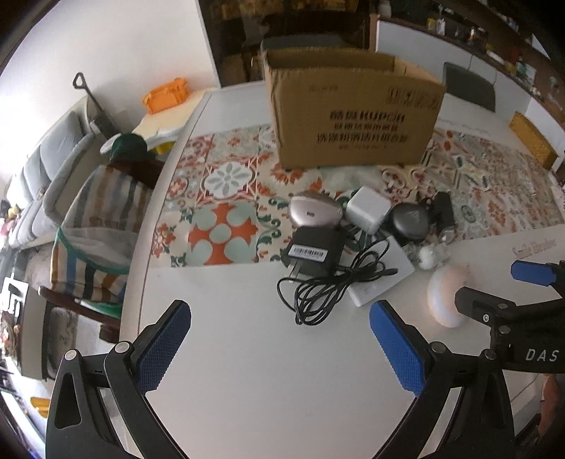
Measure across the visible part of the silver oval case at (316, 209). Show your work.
Actual size ≈ 5.9 cm
Endpoints: (289, 210), (341, 209)
Apparent size = √((341 − 289)² + (210 − 209)²) = 52 px
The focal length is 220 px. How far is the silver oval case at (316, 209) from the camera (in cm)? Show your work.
Depth = focal length × actual size ÷ apparent size = 220 × 5.9 ÷ 52 = 25.0 cm
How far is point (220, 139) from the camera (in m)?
0.376
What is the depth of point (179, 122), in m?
0.961
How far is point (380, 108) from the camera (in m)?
0.213
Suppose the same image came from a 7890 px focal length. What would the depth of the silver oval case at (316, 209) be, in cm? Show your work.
Depth = focal length × actual size ÷ apparent size = 7890 × 5.9 ÷ 52 = 895.2 cm
